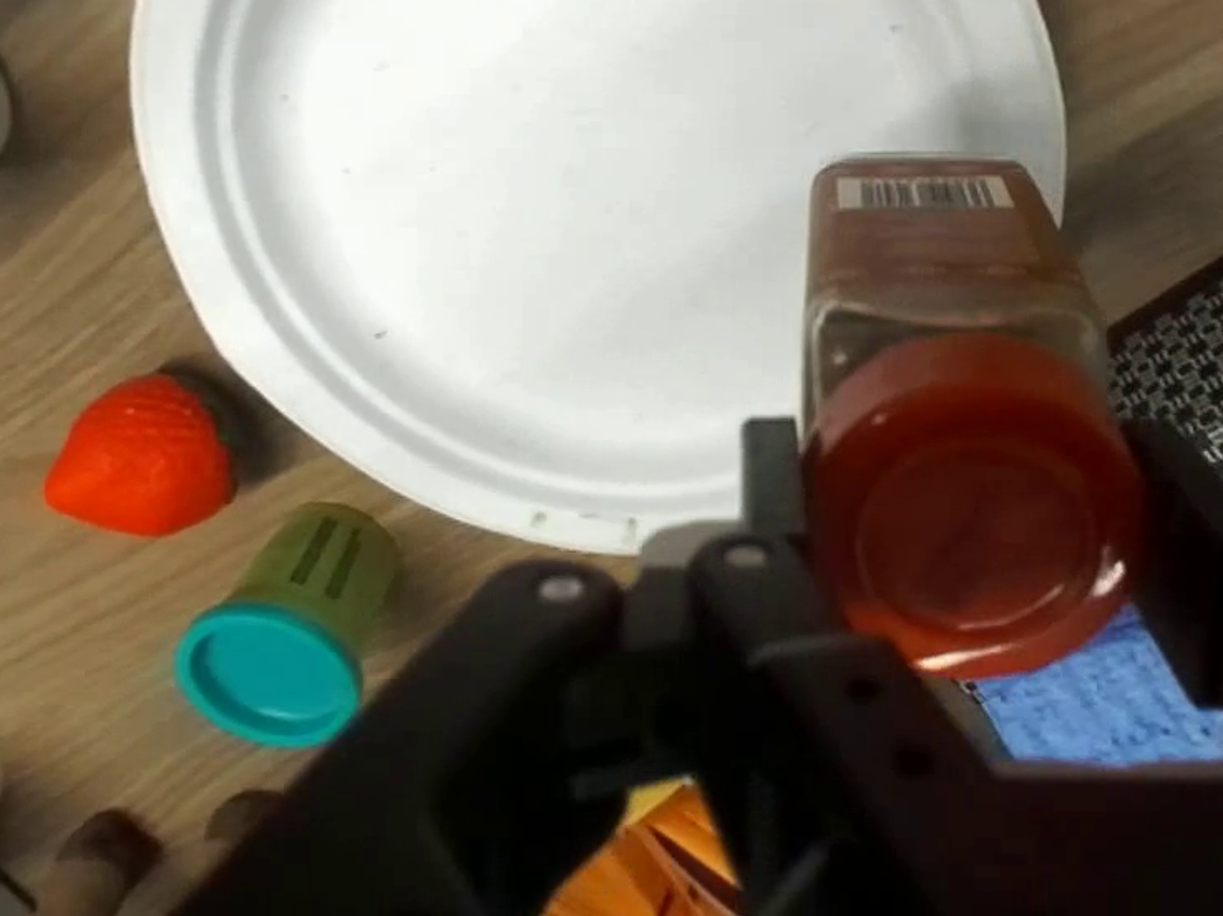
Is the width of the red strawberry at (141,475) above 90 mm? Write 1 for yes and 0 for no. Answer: 0
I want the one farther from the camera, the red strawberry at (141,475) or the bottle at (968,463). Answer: The red strawberry.
